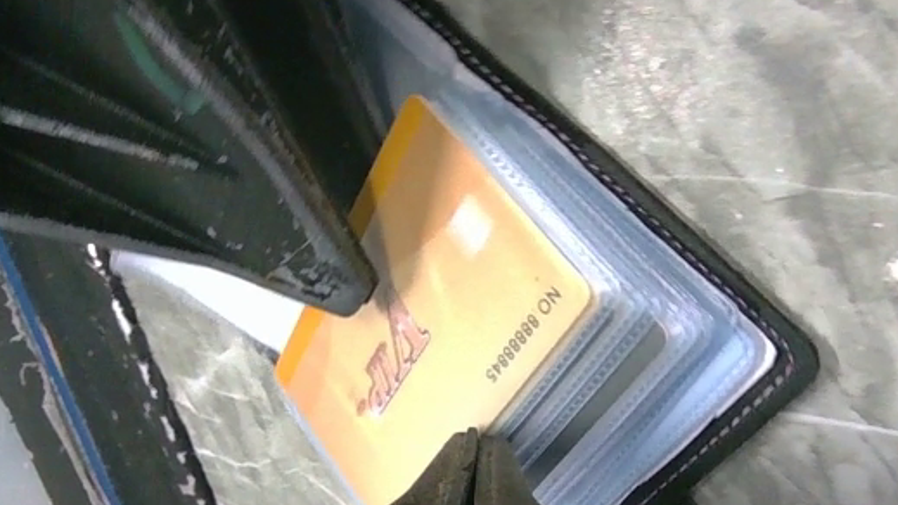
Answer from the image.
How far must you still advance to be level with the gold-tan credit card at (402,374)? 0.6 inches
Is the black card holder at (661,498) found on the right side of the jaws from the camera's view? Yes
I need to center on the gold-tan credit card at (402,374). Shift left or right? Left
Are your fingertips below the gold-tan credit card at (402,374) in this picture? Yes
